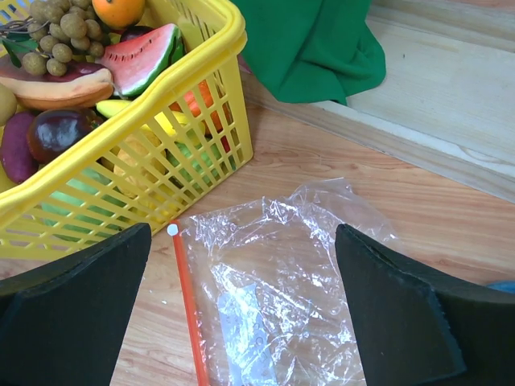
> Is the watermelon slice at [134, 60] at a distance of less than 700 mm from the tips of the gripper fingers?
Yes
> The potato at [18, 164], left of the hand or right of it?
For the potato at [18, 164], it's left.
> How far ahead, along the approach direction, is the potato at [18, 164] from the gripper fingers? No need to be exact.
Approximately 18 cm.
